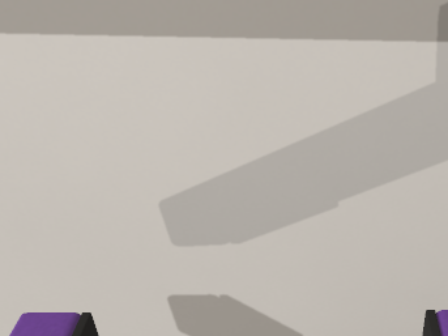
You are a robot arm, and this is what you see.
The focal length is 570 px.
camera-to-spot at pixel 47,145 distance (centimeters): 9.9
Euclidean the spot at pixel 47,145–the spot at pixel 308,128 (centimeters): 4.3
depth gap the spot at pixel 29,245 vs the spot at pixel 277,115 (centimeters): 2.1
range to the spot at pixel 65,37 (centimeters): 8.8
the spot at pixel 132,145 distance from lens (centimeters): 9.7
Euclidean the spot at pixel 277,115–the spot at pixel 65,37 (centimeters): 3.2
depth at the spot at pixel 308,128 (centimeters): 9.2
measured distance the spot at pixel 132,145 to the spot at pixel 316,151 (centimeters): 3.0
